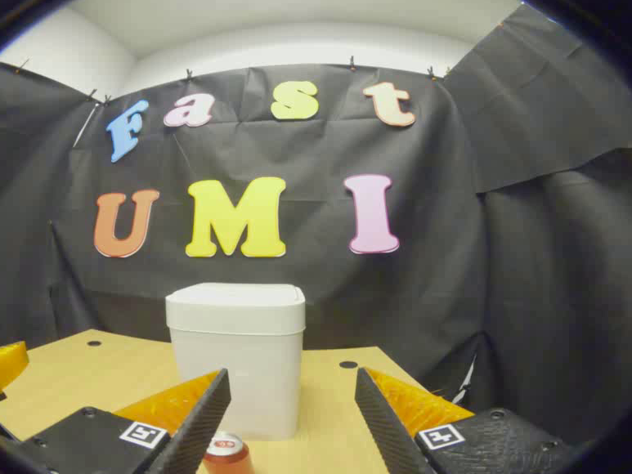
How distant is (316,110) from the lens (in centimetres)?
94.7

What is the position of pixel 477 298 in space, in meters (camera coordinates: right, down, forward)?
(0.606, 0.240, 0.806)

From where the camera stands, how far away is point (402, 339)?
824 mm

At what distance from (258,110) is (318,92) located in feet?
0.886

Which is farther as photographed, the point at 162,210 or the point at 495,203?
the point at 162,210

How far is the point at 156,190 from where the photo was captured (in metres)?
0.855

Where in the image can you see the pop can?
(229, 462)

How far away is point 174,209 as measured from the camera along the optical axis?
853mm

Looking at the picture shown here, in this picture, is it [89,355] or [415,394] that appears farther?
[89,355]

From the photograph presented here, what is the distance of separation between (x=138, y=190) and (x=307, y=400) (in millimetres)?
1007

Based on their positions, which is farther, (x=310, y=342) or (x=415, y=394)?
(x=310, y=342)

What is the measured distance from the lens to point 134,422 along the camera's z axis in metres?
0.052

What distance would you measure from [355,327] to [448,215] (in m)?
0.562

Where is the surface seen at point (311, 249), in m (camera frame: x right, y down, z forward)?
(-0.016, 0.047, 0.857)

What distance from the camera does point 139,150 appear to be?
874mm

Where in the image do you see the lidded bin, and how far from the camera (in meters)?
(237, 358), 0.317 meters

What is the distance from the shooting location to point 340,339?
83.4 cm

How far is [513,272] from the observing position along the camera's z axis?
68.6 centimetres

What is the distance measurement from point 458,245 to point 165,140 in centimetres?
123.8
